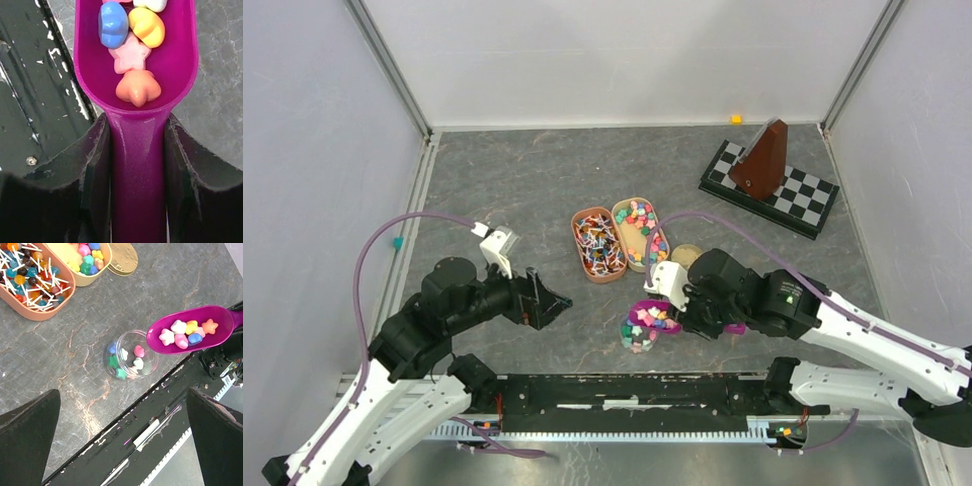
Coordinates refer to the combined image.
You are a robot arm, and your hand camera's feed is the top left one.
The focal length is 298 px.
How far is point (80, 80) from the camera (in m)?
0.132
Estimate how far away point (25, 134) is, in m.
0.316
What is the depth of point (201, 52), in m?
0.310
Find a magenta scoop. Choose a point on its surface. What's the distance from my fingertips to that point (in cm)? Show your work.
Where the fingertips would meet: at (138, 118), depth ~ 15.0 cm
Magenta scoop: at (175, 49), depth ~ 15.0 cm
Ahead = object depth - fingertip depth = 15.0 - 15.0 = 0.0 cm
Right of the fingertips ~ 1.8 cm
Down from the fingertips ~ -3.4 cm
Distance = sqrt(ahead**2 + right**2 + down**2) = sqrt(0.0**2 + 1.8**2 + (-3.4)**2) = 3.8 cm
